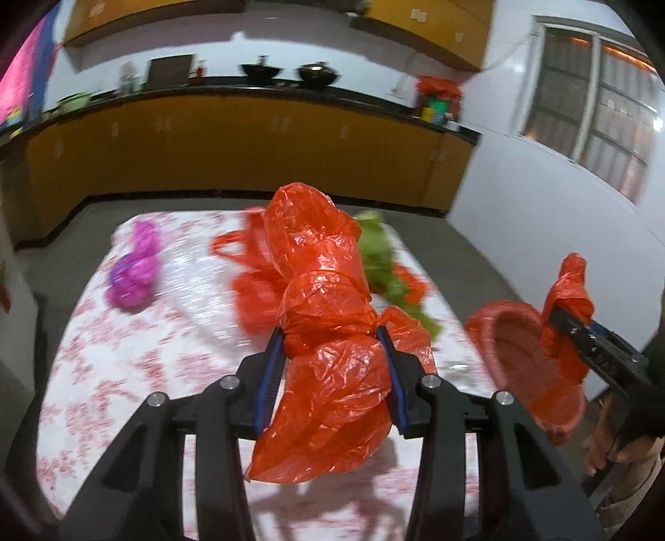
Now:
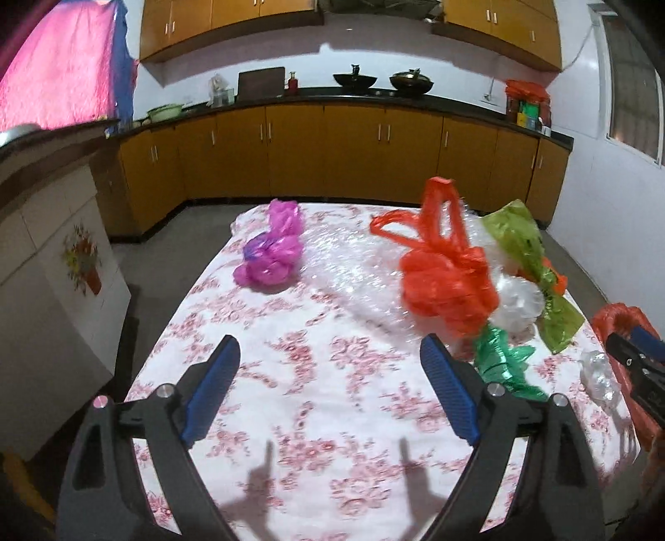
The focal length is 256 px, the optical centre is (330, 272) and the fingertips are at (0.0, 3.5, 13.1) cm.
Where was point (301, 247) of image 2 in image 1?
[158, 267]
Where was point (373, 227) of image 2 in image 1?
[215, 248]
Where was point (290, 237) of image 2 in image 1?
[147, 259]
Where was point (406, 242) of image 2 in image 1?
[243, 262]
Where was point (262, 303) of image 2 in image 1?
[127, 323]
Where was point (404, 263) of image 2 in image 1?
[231, 286]
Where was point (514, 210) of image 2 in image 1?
[364, 223]
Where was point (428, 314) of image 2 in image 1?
[258, 334]
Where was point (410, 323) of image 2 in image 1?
[245, 340]
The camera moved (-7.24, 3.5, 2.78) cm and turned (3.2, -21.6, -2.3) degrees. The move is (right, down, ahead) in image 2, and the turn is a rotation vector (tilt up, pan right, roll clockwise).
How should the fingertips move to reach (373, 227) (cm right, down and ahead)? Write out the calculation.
In image 1: (215, 248)
Lens distortion: too large to triangulate
Estimated depth ≈ 28.1 cm
Right of the camera = (x - centre x) × depth / focal length = (373 - 330) × 28.1 / 256 = 4.7 cm
Down from the camera = (y - centre y) × depth / focal length = (227 - 272) × 28.1 / 256 = -4.9 cm
Offset = (right, down, depth) - fingertips = (4.7, -4.9, 28.1) - (0.0, 3.5, 13.1) = (4.7, -8.4, 15.0) cm
If I closed now, would that point be between the fingertips? no
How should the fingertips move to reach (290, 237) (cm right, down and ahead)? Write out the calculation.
In image 1: (147, 259)
Lens distortion: too large to triangulate
Estimated depth ≈ 30.6 cm
Right of the camera ≈ -4.9 cm
Down from the camera ≈ -4.3 cm
Offset = (right, down, depth) - fingertips = (-4.9, -4.3, 30.6) - (0.0, 3.5, 13.1) = (-4.9, -7.8, 17.5) cm
If I closed now, would that point be between the fingertips? no
